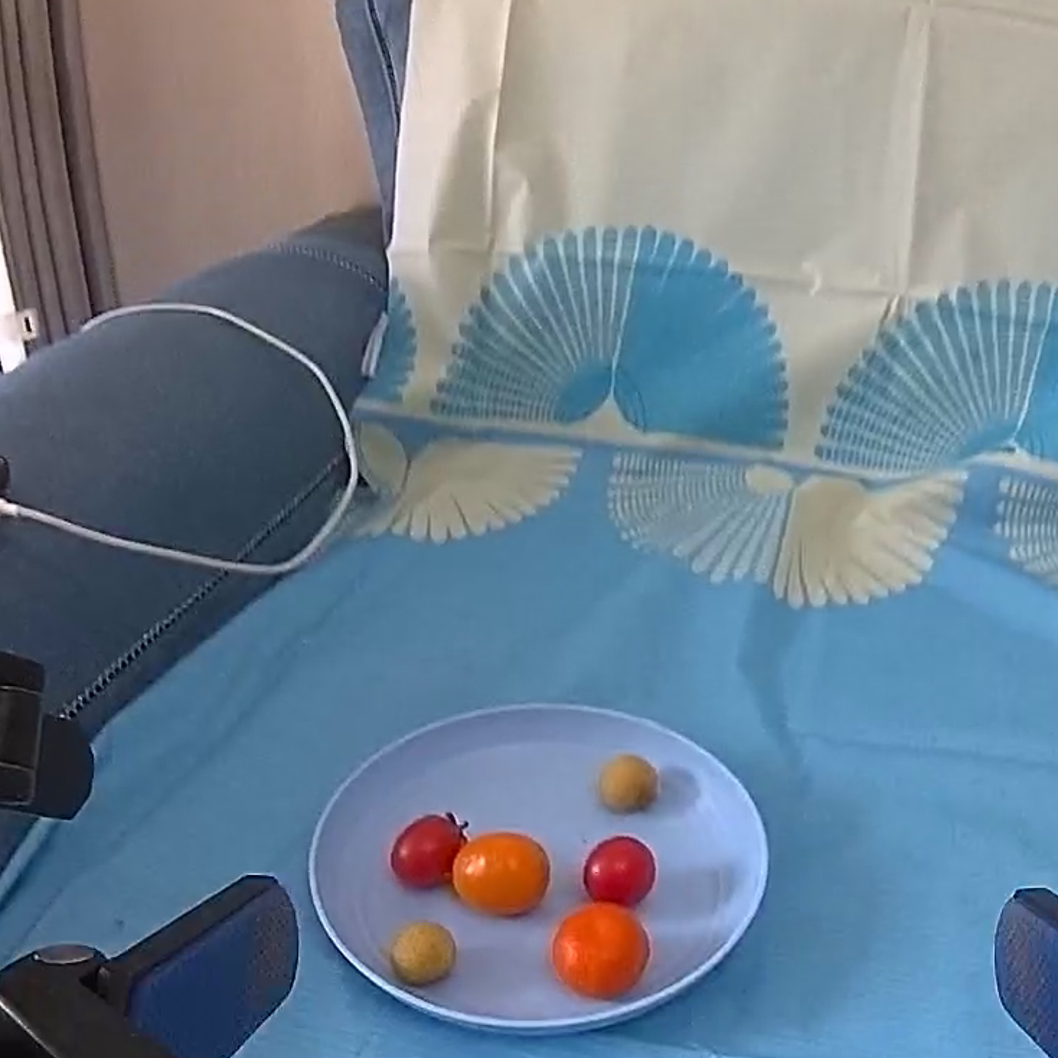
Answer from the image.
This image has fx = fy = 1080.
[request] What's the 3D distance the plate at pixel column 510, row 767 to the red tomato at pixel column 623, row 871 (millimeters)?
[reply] Close to 103 mm.
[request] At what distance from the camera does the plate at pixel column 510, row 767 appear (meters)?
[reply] Estimated at 0.507 m.
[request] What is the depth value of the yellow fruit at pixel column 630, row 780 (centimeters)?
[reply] It's roughly 49.0 cm from the lens.
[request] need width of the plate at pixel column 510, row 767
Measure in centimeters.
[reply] Best guess: 19.1 cm.
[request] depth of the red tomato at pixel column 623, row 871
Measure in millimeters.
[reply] Roughly 426 mm from the viewpoint.
